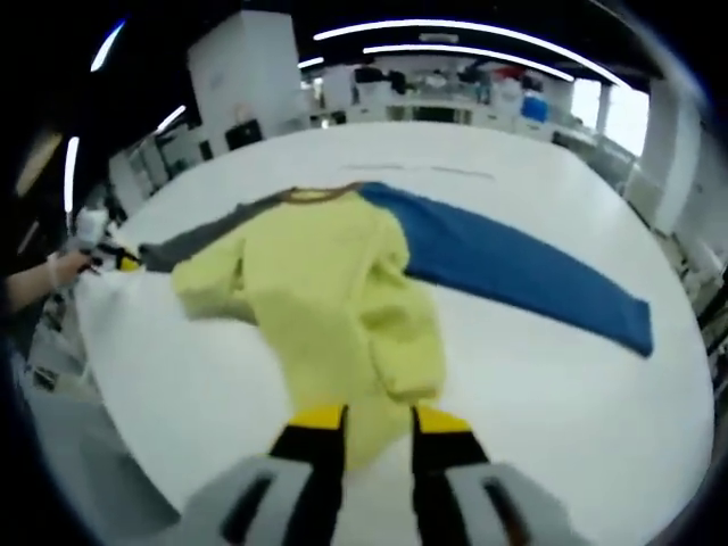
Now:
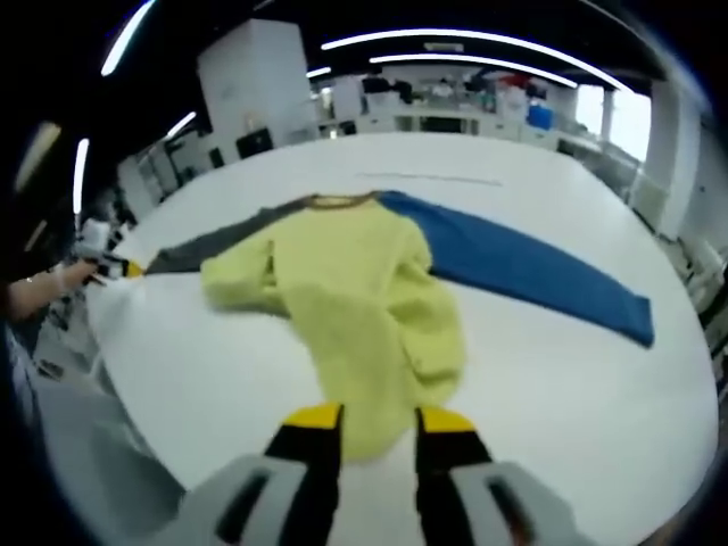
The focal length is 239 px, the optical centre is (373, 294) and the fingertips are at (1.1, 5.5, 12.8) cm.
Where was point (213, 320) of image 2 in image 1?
[185, 325]
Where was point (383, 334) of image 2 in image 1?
[353, 345]
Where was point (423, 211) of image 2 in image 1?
[406, 204]
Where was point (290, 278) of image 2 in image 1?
[259, 281]
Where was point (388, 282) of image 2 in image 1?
[361, 285]
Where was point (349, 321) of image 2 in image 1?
[318, 329]
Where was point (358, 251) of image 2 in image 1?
[332, 250]
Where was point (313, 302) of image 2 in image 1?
[281, 307]
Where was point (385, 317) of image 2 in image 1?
[355, 326]
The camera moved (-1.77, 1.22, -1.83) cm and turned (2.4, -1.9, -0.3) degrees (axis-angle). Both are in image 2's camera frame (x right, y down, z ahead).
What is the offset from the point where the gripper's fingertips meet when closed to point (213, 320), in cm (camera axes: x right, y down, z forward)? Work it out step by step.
In image 1: (185, 325)
Lens distortion: too large to triangulate
Depth ≈ 23.6 cm
Right of the camera ≈ -19.0 cm
Down from the camera ≈ 3.1 cm
From the fingertips = (right, down, depth) - fingertips = (-19.0, 3.1, 23.6) - (1.1, 5.5, 12.8) = (-20.1, -2.4, 10.8) cm
Between the fingers? no
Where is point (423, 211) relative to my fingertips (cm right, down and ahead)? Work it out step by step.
In image 1: (406, 204)
Lens distortion: small
Without the rotation = (406, 204) rotated by (-2.4, 1.9, 0.3) degrees = (414, 215)
Shift in x = 414 - 423 = -9 px, too small to triangulate
Depth ≈ 32.1 cm
Right of the camera ≈ 7.1 cm
Down from the camera ≈ -11.9 cm
From the fingertips = (right, down, depth) - fingertips = (7.1, -11.9, 32.1) - (1.1, 5.5, 12.8) = (6.0, -17.4, 19.3) cm
Between the fingers? no
